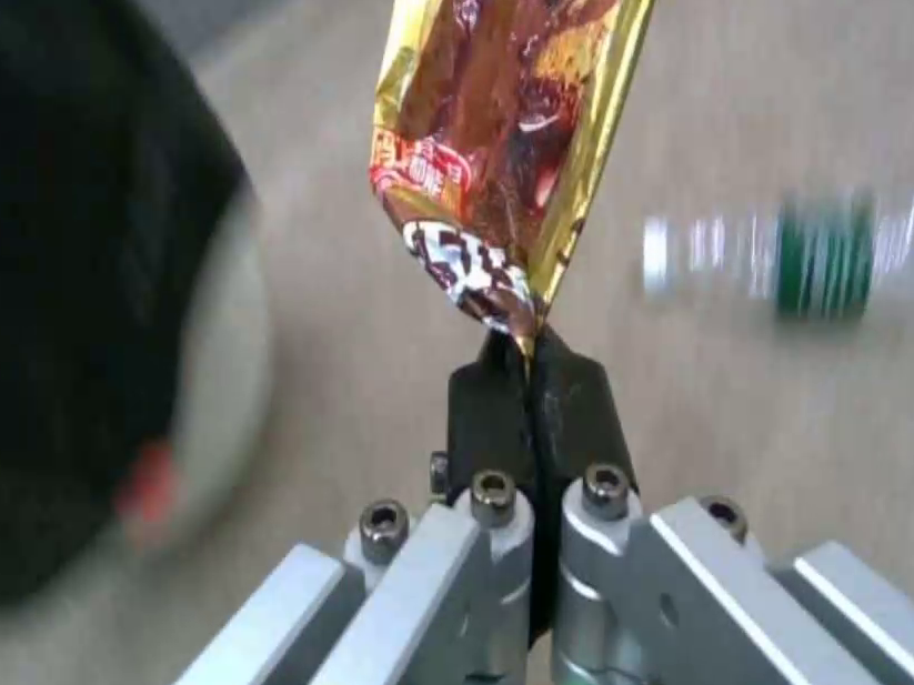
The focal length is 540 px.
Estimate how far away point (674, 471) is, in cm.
35.2
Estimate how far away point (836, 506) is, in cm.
32.3
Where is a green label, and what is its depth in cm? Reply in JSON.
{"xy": [827, 249], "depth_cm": 35.7}
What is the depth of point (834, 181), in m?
0.452
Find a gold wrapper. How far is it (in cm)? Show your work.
Position in the image: (513, 49)
Endpoints: (378, 90), (606, 155)
Span in the image = √((606 − 378)² + (155 − 90)²) = 237 px
Actual span ≈ 5.1 cm
Depth = focal length × actual span / span in the image = 540 × 5.1 / 237 = 11.6 cm
